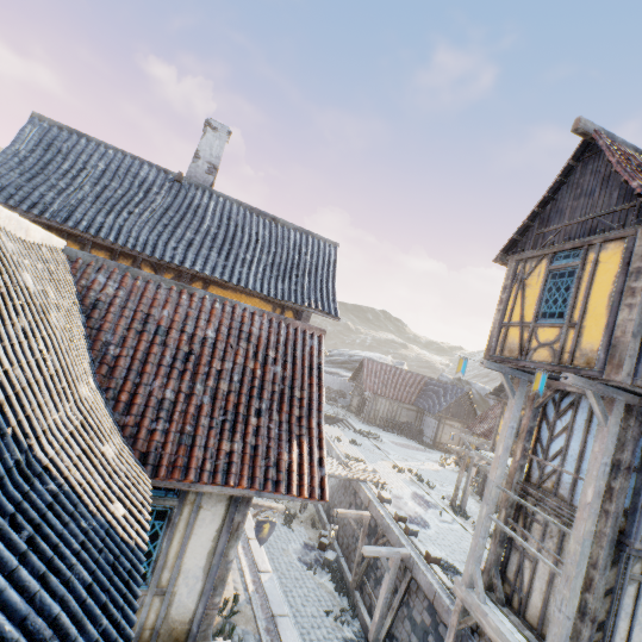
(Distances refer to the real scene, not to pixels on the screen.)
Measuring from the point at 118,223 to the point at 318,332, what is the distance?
6.35 metres

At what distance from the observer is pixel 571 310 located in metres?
8.01

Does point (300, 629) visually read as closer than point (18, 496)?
No

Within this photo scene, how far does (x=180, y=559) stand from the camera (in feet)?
21.2

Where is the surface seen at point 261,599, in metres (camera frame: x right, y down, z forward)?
(-1.34, 6.41, 8.91)

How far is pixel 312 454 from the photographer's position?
734cm

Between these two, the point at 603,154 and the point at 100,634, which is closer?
the point at 100,634

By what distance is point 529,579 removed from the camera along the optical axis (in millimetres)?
9169

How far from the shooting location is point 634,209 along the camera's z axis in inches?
292

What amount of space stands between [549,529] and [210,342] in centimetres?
919

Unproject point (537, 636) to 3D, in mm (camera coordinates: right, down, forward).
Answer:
(4991, 7248, 8535)

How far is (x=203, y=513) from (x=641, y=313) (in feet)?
28.1

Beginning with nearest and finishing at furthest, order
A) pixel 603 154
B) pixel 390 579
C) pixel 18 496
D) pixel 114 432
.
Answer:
1. pixel 18 496
2. pixel 114 432
3. pixel 603 154
4. pixel 390 579

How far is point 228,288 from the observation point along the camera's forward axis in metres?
11.8

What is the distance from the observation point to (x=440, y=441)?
33.8 m

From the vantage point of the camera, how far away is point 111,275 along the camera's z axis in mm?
7554

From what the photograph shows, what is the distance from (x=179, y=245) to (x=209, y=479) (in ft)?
23.9

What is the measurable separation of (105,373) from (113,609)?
425 cm

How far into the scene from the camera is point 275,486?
6643 mm

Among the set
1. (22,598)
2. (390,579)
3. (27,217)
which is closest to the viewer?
(22,598)

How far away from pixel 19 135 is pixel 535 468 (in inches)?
658

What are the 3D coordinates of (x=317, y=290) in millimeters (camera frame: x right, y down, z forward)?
(-91, -1065, 13144)

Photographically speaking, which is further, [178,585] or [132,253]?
[132,253]
